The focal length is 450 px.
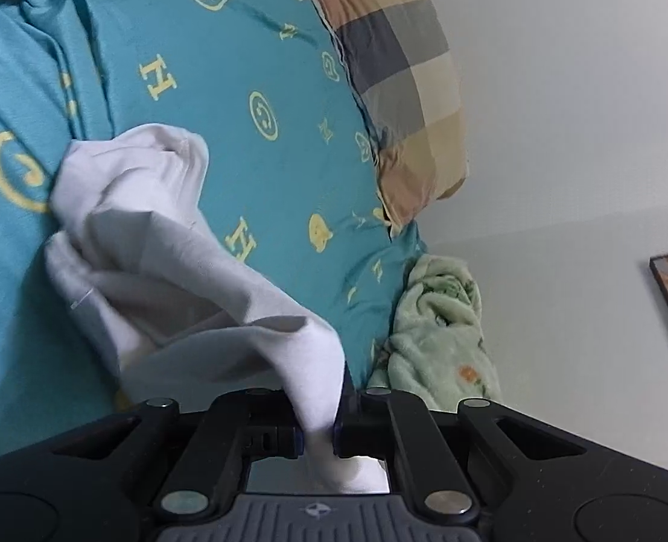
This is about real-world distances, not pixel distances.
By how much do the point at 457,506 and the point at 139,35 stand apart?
47.7 centimetres

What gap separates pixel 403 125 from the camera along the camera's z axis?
1.129 meters

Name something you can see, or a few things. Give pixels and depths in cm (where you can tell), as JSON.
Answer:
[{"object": "pale green blanket", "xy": [441, 327]}, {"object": "plaid pillow", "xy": [399, 79], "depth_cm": 107.2}, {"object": "crumpled white garment", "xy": [169, 254]}, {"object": "white wall", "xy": [586, 55], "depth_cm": 115.0}]

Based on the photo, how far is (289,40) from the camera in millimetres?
720

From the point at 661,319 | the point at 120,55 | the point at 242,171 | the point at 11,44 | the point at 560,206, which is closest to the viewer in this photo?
the point at 11,44

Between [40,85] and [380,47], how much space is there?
914 mm

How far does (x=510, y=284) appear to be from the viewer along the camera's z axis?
1.449m

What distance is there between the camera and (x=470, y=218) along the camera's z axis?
1.625 m

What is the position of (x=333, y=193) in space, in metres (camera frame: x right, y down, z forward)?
(-0.001, -0.141, 0.810)

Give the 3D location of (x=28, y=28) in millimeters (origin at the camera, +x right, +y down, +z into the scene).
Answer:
(-243, -194, 259)

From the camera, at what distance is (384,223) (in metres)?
1.111

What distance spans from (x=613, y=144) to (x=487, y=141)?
47.1 centimetres

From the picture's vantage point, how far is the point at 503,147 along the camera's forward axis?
4.647 feet

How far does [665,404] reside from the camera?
868 mm

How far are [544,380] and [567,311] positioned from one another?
0.267m

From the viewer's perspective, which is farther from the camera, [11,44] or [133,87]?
[133,87]

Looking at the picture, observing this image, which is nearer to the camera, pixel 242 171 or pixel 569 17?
pixel 242 171

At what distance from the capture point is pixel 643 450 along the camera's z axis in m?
0.815
